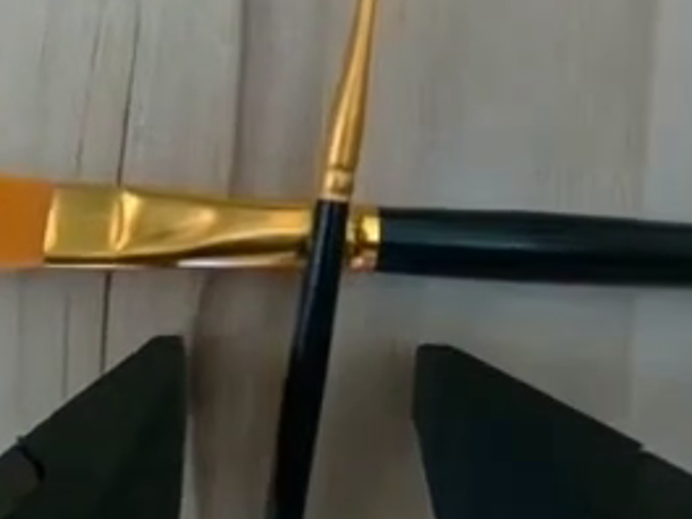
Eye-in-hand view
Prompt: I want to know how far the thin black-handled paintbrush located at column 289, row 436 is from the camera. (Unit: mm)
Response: approximately 107 mm

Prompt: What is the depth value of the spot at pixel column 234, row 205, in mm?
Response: approximately 105 mm

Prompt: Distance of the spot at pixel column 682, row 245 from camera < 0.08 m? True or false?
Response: false

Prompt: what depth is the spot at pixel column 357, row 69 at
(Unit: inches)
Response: approximately 4.3 in

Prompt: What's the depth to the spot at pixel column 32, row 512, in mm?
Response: approximately 62 mm

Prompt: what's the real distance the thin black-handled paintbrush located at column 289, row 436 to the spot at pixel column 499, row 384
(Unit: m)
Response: approximately 0.028 m

